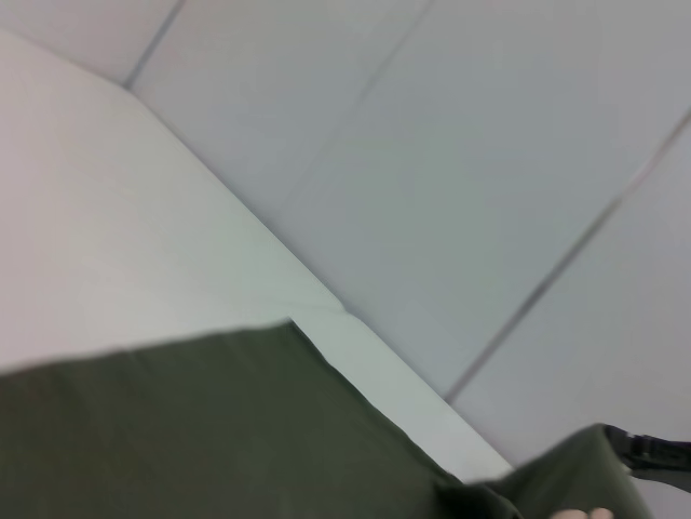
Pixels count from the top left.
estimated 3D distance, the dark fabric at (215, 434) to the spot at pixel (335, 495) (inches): 4
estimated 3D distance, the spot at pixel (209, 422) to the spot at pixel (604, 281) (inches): 23
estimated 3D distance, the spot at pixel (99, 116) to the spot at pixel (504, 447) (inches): 28
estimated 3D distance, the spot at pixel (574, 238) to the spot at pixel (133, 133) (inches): 25
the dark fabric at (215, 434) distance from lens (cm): 44
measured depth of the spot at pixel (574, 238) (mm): 860
